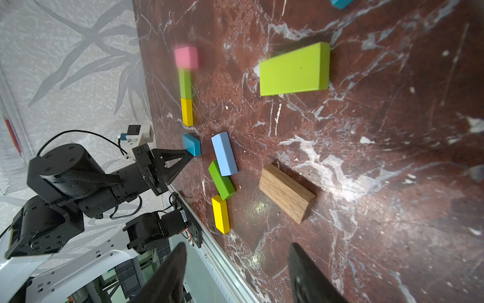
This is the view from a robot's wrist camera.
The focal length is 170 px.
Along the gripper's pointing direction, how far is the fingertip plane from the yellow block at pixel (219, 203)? 17.0cm
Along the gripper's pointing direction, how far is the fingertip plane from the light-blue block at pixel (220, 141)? 17.0cm
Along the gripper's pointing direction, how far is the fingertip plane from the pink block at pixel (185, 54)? 25.5cm
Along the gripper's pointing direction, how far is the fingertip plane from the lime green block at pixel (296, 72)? 8.7cm
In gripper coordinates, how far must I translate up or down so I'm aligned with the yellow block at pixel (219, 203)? down by 12.4cm
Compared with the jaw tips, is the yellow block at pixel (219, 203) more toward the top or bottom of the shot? top
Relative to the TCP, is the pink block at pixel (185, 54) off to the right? no
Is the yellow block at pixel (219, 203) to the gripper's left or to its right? left
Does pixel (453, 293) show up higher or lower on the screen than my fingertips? lower
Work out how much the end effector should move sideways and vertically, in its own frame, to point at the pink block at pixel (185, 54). left by 8.7cm; up by 9.7cm
